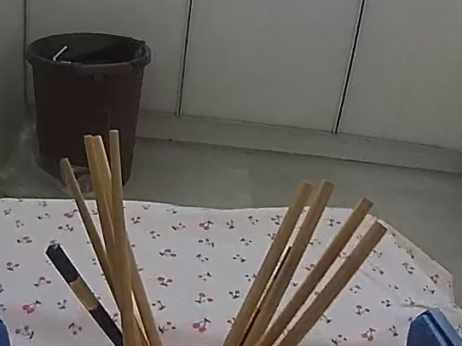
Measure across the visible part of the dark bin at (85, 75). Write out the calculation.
True size ≈ 21.1 cm
Edge pixels: (35, 102), (138, 108)
Size in the image = √((138 - 35)² + (108 - 102)²) = 103 px
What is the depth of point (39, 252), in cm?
50.9
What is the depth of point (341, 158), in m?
1.366
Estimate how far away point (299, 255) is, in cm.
29.0
